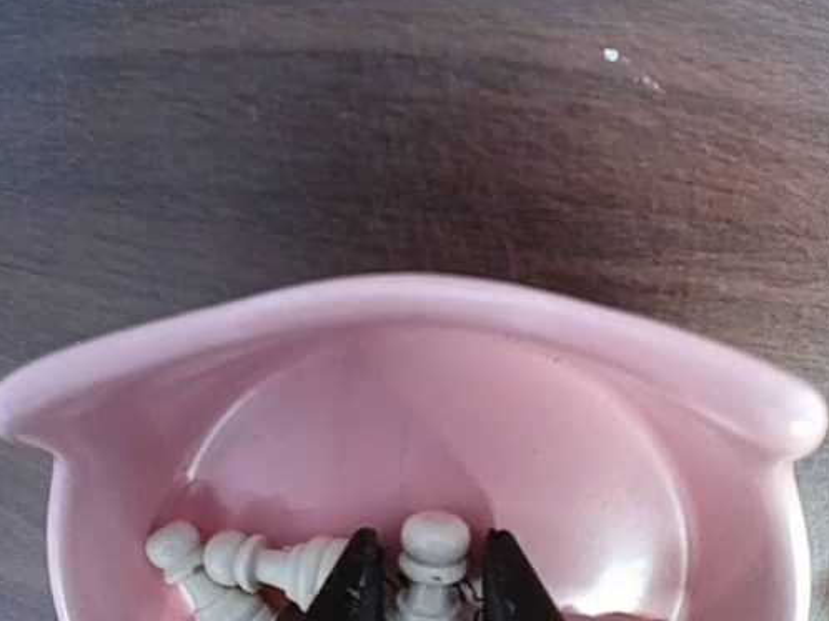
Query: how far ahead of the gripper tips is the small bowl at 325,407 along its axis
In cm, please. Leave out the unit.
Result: 1.5
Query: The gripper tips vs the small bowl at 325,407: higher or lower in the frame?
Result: lower
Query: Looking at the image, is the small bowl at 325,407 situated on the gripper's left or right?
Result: left
